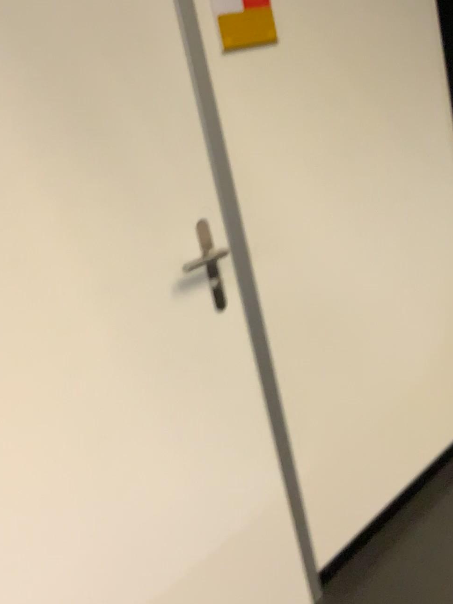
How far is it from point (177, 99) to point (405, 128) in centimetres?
96

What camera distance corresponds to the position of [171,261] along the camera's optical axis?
176cm

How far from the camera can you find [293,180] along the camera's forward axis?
2.02m

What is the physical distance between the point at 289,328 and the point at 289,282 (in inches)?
4.8

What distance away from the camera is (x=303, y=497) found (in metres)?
2.11

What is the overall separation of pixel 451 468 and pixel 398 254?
79 centimetres

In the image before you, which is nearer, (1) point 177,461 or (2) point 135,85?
(2) point 135,85

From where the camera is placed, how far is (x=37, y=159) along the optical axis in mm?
1506

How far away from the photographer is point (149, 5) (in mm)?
1661

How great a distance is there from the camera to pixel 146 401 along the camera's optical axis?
1.73 meters

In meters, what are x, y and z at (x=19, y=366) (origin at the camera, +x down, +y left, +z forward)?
(0.12, 0.40, 1.51)

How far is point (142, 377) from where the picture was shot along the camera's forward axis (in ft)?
5.63

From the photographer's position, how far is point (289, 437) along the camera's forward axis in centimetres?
206

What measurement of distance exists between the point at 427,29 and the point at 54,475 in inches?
72.3

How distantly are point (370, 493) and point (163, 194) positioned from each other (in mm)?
1186

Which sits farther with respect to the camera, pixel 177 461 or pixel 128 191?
pixel 177 461

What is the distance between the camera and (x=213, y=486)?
6.16 ft

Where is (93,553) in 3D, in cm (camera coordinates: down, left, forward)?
(53, 28, 165)

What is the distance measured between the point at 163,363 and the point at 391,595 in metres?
0.96

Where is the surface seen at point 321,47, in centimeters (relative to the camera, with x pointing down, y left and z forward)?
(-72, -27, 208)
